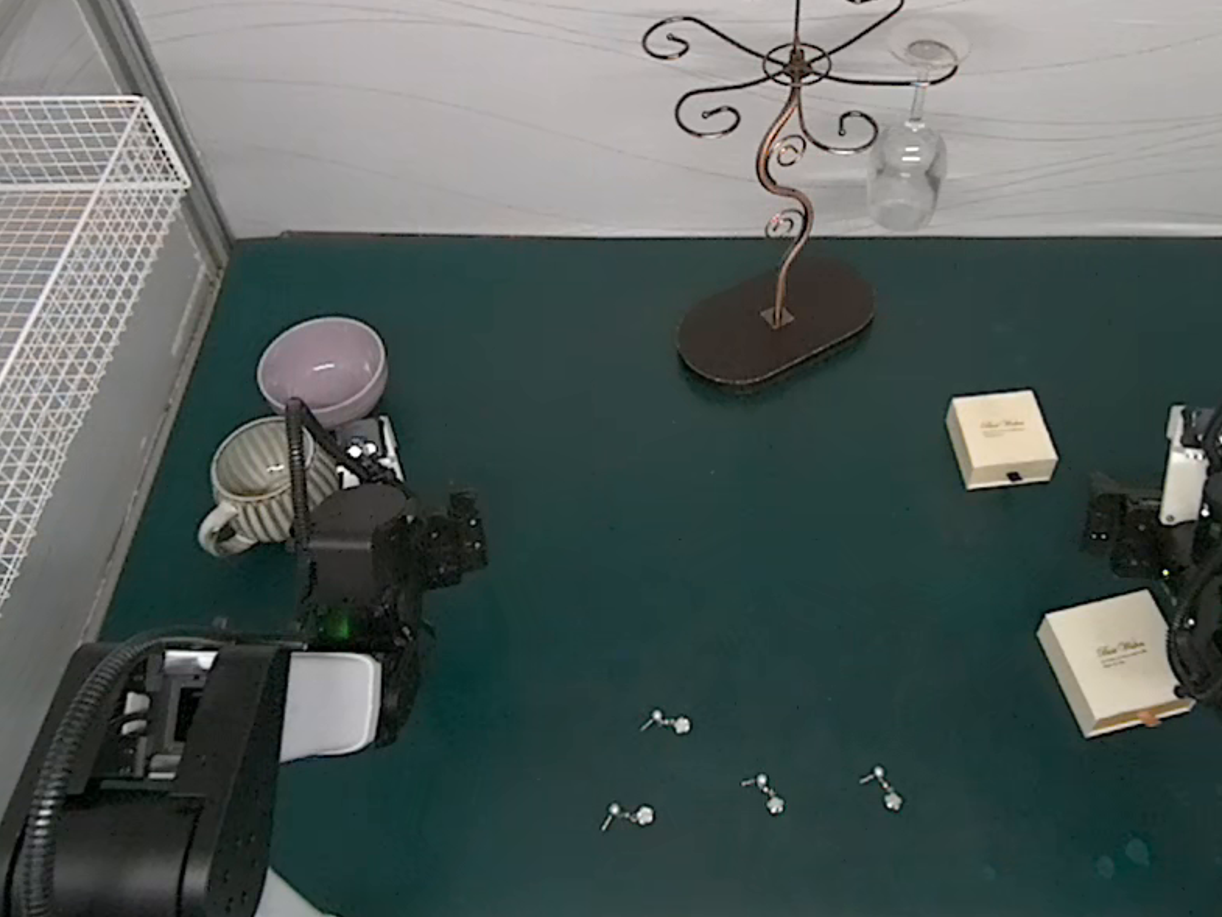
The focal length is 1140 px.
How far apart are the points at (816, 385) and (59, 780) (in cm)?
79.3
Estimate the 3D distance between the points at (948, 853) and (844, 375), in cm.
45.6
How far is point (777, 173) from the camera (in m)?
1.01
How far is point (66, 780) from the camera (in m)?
0.42
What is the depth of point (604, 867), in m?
0.84
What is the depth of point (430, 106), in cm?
111.5
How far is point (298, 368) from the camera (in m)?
1.09
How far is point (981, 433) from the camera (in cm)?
104.8
